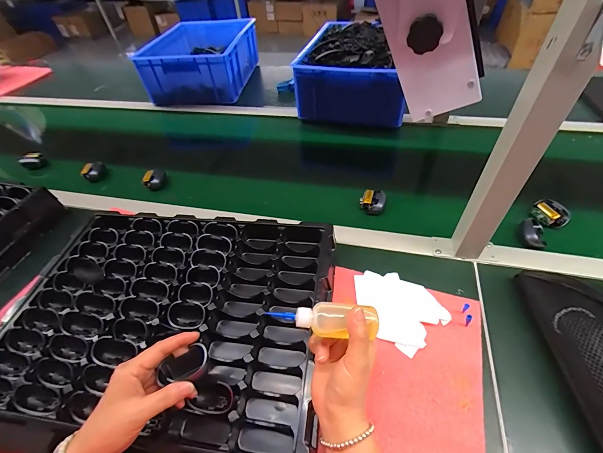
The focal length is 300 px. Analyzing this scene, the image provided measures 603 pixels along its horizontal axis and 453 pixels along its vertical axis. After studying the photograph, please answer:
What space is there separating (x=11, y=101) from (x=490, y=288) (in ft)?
4.17

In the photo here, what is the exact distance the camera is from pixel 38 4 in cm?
156.1

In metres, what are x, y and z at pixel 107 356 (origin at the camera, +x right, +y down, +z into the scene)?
(-0.259, 0.173, 0.395)

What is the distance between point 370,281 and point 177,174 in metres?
0.51

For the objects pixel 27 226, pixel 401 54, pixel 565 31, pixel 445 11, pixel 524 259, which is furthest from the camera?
pixel 27 226

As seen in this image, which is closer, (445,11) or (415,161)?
(445,11)

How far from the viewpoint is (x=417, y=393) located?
359 millimetres

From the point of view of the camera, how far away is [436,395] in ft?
1.17

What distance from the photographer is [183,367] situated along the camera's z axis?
13.72 inches

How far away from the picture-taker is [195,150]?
1.01 metres

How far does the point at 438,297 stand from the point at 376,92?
0.51 meters

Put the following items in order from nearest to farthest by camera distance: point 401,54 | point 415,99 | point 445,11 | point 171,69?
1. point 445,11
2. point 401,54
3. point 415,99
4. point 171,69

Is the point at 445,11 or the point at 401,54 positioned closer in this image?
the point at 445,11

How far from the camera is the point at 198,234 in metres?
0.51

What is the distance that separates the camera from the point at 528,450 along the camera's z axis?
0.33m

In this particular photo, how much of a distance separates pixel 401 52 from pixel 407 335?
0.36 meters

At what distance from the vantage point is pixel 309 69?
28.32 inches

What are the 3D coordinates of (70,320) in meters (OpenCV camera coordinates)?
(-0.325, 0.132, 0.418)

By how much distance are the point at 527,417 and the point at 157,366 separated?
16.92 inches

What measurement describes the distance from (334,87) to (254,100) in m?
0.33

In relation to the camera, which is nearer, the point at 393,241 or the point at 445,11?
the point at 445,11

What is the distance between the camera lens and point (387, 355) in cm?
39.0

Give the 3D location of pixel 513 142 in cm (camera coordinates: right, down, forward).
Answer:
(23.8, -9.5, 33.3)
